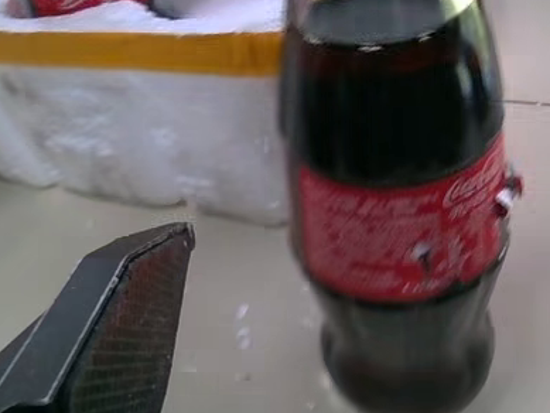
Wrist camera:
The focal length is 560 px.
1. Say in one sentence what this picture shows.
A bottle of dark cola with a red label stands on a pale, shiny surface near a white foam box, with a dark gripper finger at the lower left.
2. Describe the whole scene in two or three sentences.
A slightly blurry bottle of dark drink with a red label stands on a light, glossy surface. Behind it to the left is a white foam box with a strip of yellow-orange tape along its upper edge, with something red partly visible at the top. A dark gripper finger reaches in from the lower left corner.
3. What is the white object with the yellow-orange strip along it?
It looks like a white foam box with tape along its upper edge.
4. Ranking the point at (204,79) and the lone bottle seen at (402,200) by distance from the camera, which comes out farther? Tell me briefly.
the point at (204,79)
